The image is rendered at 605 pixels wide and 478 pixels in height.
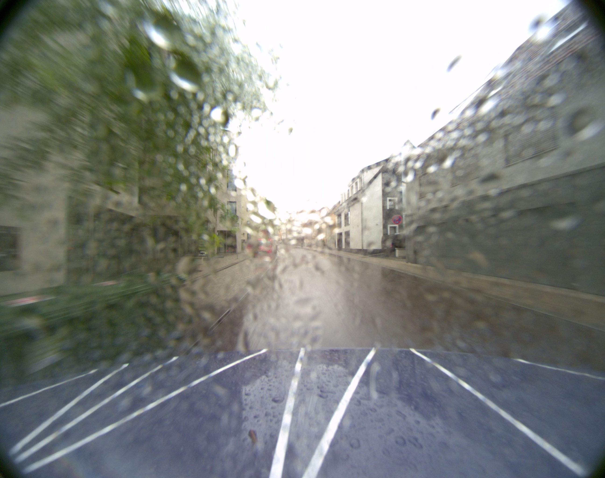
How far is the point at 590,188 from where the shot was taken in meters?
5.15

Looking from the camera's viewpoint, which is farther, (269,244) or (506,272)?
(269,244)

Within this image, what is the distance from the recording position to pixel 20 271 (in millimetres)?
4695

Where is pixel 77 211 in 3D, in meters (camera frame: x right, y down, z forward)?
(-2.71, -0.36, 2.54)

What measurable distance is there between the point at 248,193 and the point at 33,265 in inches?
1764

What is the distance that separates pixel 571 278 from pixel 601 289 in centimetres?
68

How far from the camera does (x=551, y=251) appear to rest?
6.08 meters

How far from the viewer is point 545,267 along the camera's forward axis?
6.18 meters

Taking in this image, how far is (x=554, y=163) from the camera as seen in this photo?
232 inches

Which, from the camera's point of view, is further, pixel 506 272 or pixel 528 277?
pixel 506 272

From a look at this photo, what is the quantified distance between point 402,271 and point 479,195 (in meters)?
4.63

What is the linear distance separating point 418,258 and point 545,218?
6.38 meters

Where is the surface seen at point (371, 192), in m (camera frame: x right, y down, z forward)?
(6.59, -4.81, 20.77)

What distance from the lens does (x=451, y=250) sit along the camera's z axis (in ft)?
32.0

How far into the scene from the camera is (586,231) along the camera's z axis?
5246 millimetres

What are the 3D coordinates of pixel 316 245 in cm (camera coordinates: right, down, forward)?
(277, 89, 4629)

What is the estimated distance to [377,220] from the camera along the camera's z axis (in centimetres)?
2077

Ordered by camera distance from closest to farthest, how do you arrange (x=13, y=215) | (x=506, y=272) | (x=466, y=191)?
(x=13, y=215), (x=506, y=272), (x=466, y=191)

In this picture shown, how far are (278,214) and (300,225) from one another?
44.6 meters

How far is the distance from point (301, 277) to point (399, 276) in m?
4.44

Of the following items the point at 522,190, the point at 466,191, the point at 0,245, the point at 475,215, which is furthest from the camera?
the point at 466,191

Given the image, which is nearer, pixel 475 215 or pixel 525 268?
pixel 525 268

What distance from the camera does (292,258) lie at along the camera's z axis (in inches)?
775
